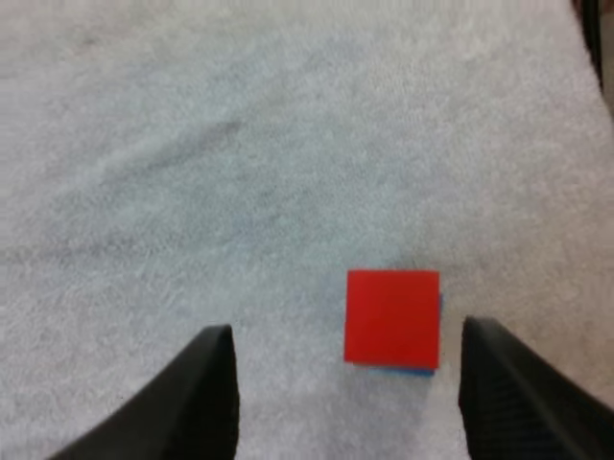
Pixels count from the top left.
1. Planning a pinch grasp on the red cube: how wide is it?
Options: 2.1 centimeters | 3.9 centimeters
3.9 centimeters
